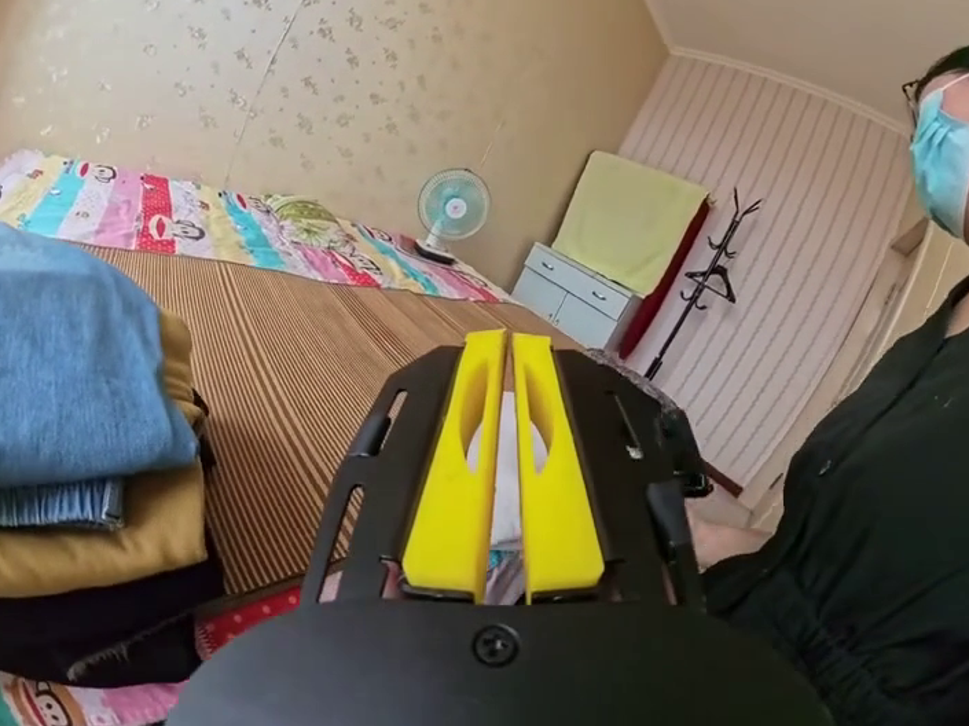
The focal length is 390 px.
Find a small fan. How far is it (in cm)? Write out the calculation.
Position in the image: (455, 204)
Edge pixels: (419, 215), (486, 217)
Size in the image = sqrt((486 - 419)^2 + (217 - 215)^2) = 67 px
Actual size ≈ 35.6 cm
Depth = focal length * actual size / size in the image = 390 * 35.6 / 67 = 207.2 cm
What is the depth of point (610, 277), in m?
2.926
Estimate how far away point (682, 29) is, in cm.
252.4
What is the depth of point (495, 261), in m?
2.959
